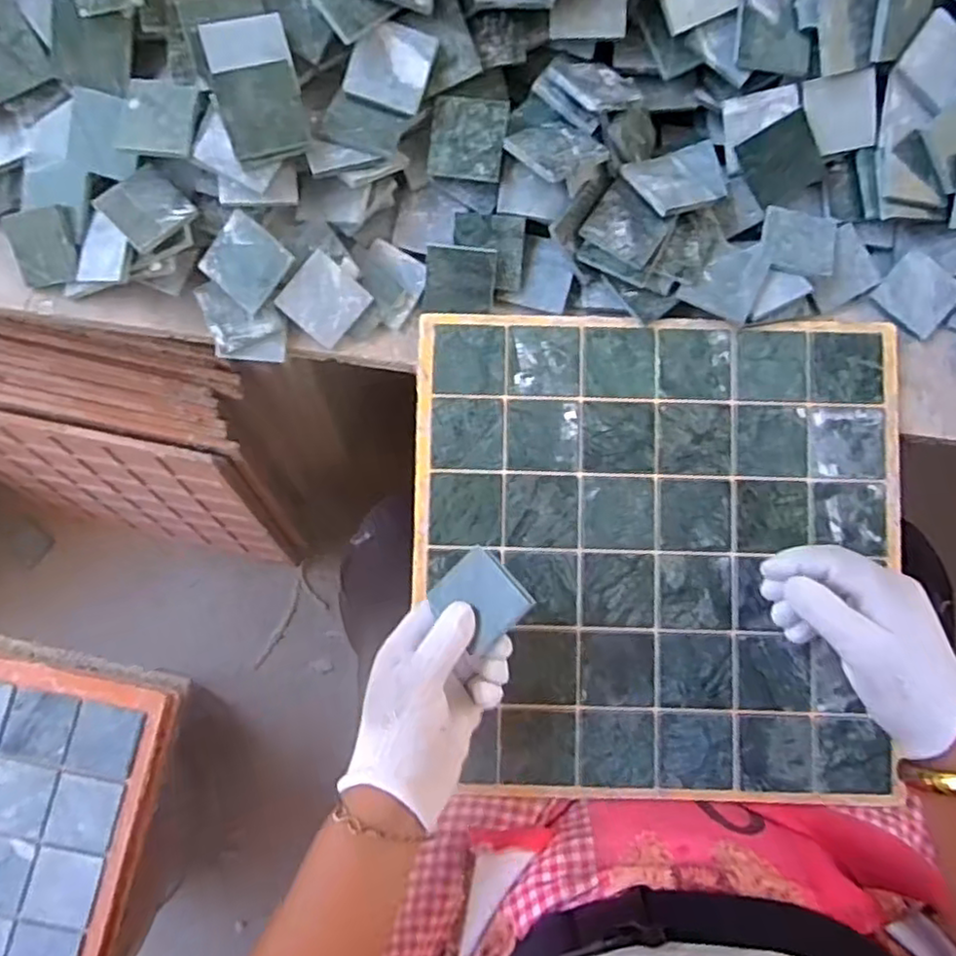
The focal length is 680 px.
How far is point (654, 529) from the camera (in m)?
0.457
